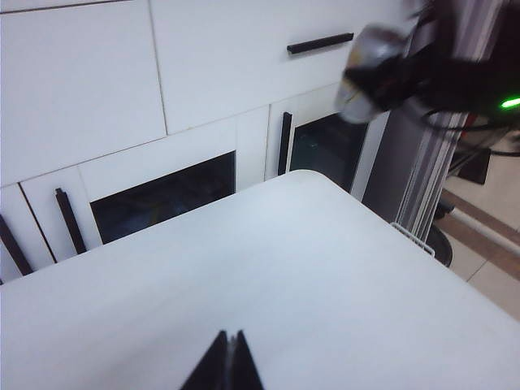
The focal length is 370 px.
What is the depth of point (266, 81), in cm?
61.9
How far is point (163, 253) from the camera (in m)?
0.534
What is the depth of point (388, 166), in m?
1.034
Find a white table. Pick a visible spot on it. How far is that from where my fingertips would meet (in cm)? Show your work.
Where the fingertips would meet: pixel (230, 343), depth ≈ 9.5 cm
White table: pixel (284, 269), depth ≈ 52.5 cm
Forward = object depth - fingertip depth = 52.5 - 9.5 = 43.0 cm
Right of the fingertips ≈ 3.5 cm
Down from the fingertips ≈ 6.7 cm
Total distance = √(forward² + right² + down²) = √(43.0² + 3.5² + 6.7²) = 43.7 cm
